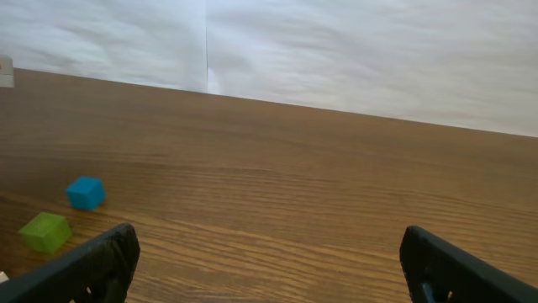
Q: What is the current distance between the fingertips and the green cube seen at (45, 232)? No need to be exact.
A: ~266 mm
Q: sideways move needed to align with the blue cube seen at (85, 190)? No need to be exact.
A: left by 214 mm
Q: How far into the scene is the blue cube seen at (85, 190), counting from the camera? No need to be exact.
A: ~315 mm
